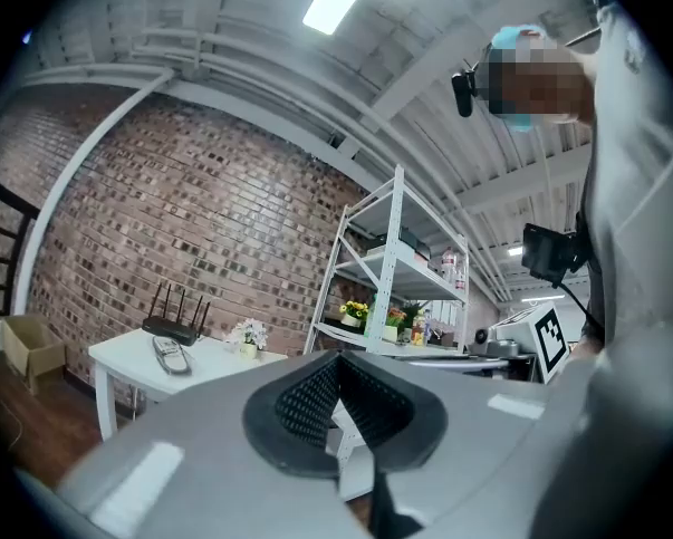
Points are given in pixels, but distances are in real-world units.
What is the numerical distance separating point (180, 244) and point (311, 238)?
35.09 inches

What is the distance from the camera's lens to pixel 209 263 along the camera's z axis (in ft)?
2.871

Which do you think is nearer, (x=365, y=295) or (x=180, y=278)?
(x=180, y=278)

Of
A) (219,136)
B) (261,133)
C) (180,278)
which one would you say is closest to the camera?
(180,278)

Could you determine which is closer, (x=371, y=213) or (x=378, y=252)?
(x=378, y=252)

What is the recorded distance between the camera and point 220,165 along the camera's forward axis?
3.083ft

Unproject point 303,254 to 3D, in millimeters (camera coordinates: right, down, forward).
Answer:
(-243, -105, 1199)

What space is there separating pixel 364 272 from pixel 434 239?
68.4 cm

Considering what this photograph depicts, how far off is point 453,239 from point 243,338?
1538 mm

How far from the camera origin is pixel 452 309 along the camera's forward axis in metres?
2.301

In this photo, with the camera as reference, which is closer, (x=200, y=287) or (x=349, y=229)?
(x=200, y=287)

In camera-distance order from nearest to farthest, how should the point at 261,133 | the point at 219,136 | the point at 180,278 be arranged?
the point at 180,278 → the point at 219,136 → the point at 261,133

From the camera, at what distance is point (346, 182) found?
59.24 inches

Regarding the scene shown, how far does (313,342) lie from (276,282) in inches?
18.55

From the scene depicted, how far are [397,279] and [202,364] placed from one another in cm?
116.3

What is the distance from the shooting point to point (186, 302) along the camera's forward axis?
30.72 inches

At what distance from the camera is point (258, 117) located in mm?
1090

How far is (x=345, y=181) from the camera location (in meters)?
1.497

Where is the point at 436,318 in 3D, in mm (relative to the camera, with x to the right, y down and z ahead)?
(1336, 661, 2007)

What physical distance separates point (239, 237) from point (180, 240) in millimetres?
376

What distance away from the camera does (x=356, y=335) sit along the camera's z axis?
0.795 meters

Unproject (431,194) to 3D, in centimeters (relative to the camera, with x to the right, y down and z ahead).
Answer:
(107.5, -84.2, 165.4)

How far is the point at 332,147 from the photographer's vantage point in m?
1.462
